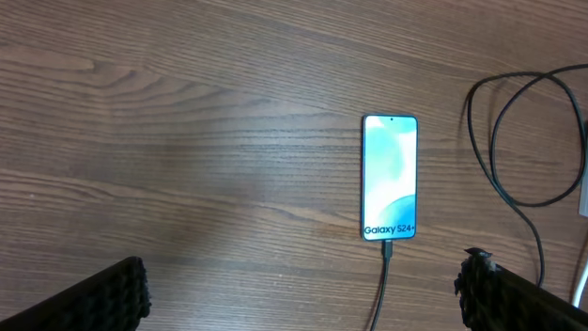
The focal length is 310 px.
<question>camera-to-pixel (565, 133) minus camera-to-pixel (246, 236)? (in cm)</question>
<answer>10.7 cm.</answer>
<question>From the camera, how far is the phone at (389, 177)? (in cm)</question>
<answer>38.6 cm.</answer>
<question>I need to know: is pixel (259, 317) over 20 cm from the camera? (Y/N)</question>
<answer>Y.</answer>
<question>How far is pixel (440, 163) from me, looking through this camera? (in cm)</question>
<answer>41.2 cm.</answer>
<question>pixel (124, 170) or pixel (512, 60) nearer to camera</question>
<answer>Pixel (124, 170).</answer>
